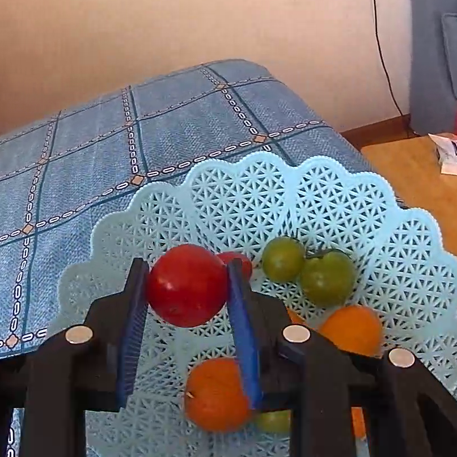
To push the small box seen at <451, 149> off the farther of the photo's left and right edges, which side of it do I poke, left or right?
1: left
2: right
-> 2: right
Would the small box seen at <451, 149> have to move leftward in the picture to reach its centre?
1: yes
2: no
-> 1: yes
